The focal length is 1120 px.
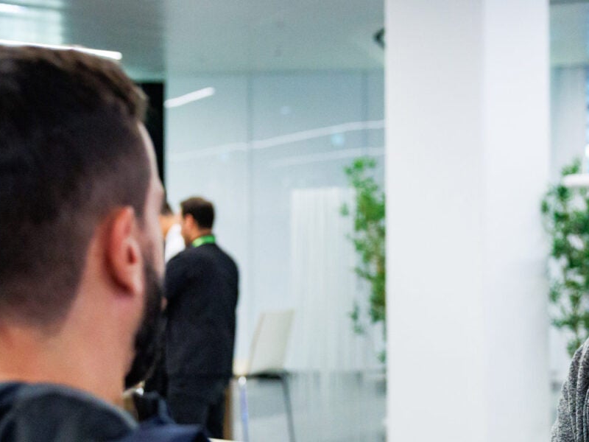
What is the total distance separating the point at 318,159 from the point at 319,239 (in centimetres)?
132

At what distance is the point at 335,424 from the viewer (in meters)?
7.49

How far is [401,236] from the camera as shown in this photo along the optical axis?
467 centimetres

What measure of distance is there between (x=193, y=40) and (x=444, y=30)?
3873 millimetres

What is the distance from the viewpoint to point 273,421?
25.1ft

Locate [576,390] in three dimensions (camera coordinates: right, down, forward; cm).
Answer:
(43, 26, 168)

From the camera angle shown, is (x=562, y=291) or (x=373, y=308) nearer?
(x=562, y=291)

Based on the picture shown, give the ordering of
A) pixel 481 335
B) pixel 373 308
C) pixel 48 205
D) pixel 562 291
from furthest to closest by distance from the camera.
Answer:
pixel 373 308 > pixel 562 291 > pixel 481 335 > pixel 48 205

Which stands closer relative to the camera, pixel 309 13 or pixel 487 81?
pixel 487 81

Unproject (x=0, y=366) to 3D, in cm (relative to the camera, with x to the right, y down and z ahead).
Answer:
(-20, 10, 77)

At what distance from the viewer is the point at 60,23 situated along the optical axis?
7.31m

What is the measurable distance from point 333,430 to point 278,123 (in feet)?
12.1

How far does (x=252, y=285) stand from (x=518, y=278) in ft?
18.3

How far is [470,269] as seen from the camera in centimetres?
454

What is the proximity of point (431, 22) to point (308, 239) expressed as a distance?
4.50m

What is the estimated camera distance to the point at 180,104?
33.8ft

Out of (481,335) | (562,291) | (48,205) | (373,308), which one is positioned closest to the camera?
(48,205)

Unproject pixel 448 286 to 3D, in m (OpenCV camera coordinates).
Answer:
(0.63, 0.27, 4.60)

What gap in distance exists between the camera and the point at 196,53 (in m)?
8.83

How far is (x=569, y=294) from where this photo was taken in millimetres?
6021

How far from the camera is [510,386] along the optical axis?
15.6 feet

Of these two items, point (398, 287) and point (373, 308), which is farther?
point (373, 308)

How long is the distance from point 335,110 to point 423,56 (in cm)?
541
